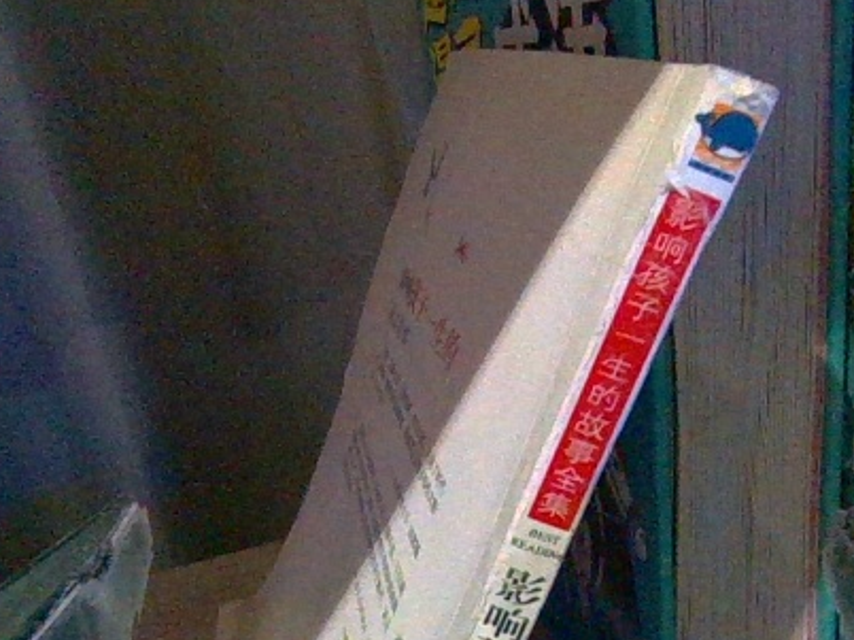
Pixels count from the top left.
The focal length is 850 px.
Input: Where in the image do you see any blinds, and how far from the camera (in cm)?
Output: The camera can't see the blinds from here.
Input: Gripper-to-paperback at (x=453, y=539) alignment offset, please.
Output: To line the gripper up with the paperback at (x=453, y=539), it should move 0.2 cm left and 1.9 cm down.
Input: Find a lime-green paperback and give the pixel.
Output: No lime-green paperback in view, so I can't say.
